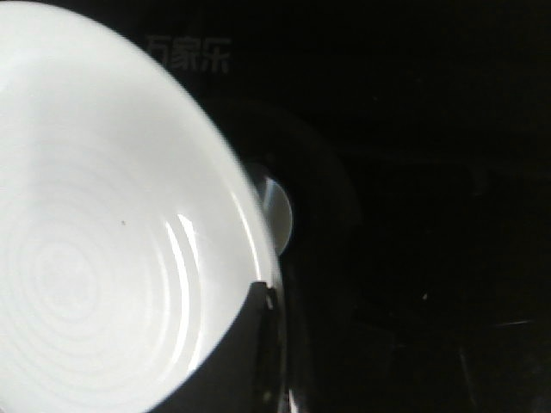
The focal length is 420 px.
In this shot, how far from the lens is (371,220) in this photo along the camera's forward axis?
0.165 meters

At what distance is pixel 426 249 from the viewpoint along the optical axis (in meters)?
0.158

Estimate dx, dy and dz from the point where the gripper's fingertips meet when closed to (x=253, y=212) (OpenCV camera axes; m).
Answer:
(-0.008, -0.028, -0.003)

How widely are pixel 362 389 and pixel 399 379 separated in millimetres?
111

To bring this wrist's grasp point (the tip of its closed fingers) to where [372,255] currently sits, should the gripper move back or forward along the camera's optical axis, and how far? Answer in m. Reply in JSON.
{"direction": "forward", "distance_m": 0.049}

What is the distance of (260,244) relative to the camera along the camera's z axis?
0.113 meters

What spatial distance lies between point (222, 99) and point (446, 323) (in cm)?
12.6

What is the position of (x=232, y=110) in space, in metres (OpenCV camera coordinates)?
(-0.018, -0.037, 0.182)

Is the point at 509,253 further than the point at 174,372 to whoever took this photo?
Yes

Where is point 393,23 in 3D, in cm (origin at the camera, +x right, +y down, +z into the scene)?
(4.5, -6.5, 16.0)

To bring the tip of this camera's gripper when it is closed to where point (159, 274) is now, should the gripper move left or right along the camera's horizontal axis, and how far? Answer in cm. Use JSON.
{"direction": "left", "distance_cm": 3.6}

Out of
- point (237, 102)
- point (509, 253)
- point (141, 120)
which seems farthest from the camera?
point (237, 102)

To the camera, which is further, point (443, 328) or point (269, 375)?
point (443, 328)

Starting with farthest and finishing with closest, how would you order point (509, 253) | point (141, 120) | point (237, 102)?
point (237, 102) > point (509, 253) > point (141, 120)

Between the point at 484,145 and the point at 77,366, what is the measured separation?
0.507ft

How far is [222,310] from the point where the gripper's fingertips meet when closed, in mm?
18

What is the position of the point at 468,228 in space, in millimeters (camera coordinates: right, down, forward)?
(70, 11, 153)

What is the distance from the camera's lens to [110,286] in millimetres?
129

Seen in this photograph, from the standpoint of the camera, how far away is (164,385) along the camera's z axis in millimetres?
128

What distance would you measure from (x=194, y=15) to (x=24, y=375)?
0.502 ft

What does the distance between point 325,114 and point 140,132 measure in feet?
0.257

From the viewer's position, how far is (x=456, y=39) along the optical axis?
0.501ft

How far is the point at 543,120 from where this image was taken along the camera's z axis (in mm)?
144

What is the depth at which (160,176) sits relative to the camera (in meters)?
0.121

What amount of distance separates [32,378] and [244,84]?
13.2 centimetres

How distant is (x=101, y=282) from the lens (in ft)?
0.425

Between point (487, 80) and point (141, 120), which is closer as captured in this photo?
point (141, 120)
